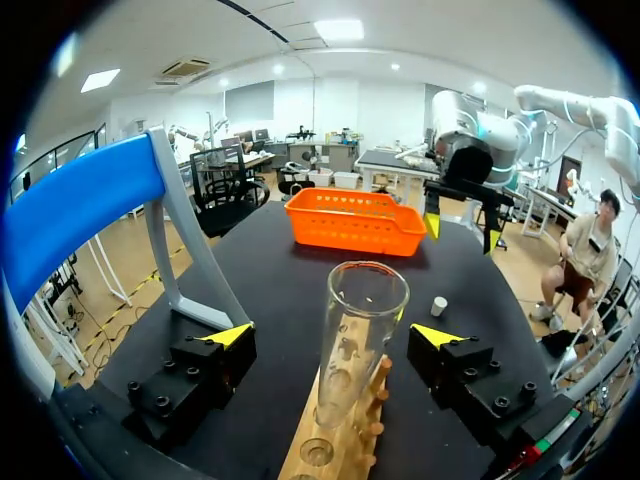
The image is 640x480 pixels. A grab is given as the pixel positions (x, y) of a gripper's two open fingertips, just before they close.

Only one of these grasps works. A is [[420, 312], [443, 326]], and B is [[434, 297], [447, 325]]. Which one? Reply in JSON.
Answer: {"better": "B", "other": "slips"}

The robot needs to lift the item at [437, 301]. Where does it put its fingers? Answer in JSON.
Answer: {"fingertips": [[424, 305], [447, 316]]}

